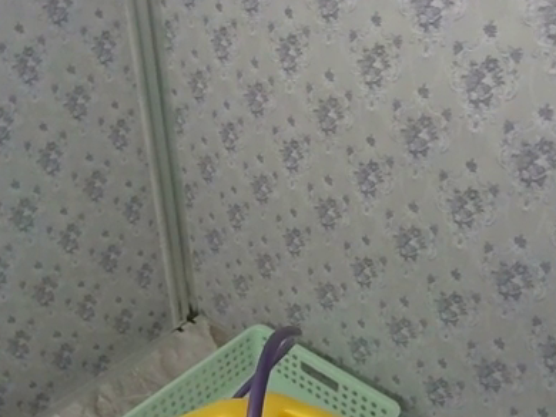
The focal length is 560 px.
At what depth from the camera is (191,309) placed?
1030 millimetres

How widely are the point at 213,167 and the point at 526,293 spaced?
0.46 meters

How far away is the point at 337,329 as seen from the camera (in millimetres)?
786

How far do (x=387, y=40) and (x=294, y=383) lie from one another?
0.50 meters

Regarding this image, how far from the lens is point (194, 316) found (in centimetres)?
103.7

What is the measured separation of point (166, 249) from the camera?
3.159 ft

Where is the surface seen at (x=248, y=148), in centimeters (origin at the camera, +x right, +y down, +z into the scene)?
(-4.2, -8.3, 77.2)

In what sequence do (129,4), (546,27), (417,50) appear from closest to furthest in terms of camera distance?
(546,27) → (417,50) → (129,4)

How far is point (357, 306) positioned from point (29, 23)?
0.56 meters

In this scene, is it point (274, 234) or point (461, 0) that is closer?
point (461, 0)

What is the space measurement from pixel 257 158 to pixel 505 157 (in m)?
0.34

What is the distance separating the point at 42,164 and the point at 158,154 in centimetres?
18.9

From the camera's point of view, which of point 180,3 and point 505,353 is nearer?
point 505,353

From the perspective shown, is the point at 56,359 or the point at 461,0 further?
the point at 56,359

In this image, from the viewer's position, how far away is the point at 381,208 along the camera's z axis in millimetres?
656

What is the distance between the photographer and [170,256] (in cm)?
96.9

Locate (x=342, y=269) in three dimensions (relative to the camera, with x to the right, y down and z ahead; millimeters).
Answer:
(84, 80, 736)

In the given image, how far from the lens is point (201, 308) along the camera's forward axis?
40.17 inches

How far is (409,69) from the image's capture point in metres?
0.56

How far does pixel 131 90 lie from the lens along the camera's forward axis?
82.4 cm

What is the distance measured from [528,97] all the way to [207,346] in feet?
2.08

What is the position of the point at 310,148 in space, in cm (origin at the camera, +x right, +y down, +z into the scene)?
(3.9, -7.4, 69.5)

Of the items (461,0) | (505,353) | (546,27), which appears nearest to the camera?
(546,27)
